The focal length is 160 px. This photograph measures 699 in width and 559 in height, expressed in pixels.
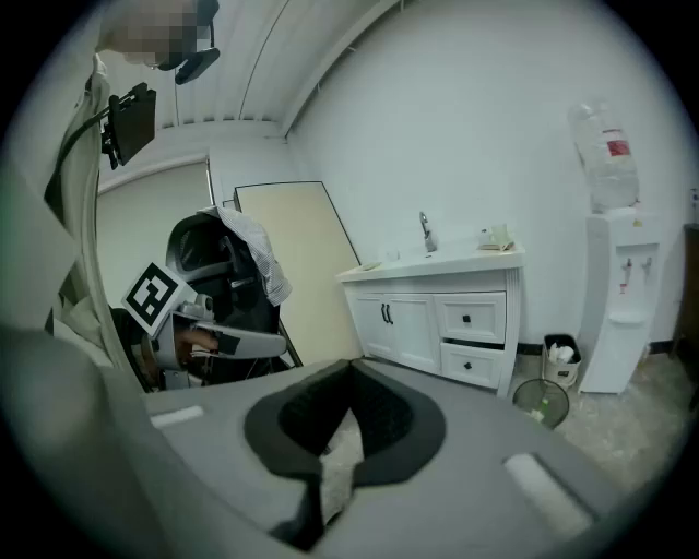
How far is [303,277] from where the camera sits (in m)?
1.297

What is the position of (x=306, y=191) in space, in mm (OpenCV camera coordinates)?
(-458, -887, 1530)

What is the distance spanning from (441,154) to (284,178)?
1718mm

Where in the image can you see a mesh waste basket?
(543, 399)

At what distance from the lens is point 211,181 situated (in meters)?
1.312

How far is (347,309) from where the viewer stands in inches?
56.00

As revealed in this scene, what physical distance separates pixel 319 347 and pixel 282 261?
0.736m

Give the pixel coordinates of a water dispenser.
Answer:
[623, 296]

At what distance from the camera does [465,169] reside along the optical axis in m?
0.720

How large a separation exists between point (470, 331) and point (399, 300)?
1.199 ft

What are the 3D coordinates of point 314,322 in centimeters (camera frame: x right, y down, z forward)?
(-29.2, 34.2, 124.3)

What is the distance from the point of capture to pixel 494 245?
57.1 centimetres

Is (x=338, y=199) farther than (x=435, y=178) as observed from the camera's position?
Yes

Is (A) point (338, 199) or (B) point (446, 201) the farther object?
(A) point (338, 199)

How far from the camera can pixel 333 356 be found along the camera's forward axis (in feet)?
4.091

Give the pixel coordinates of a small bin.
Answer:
(560, 358)

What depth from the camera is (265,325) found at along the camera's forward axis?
2.089 ft

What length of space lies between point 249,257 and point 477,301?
2.592 feet

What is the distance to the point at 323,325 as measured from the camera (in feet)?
4.185

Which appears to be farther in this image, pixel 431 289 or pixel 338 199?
pixel 338 199
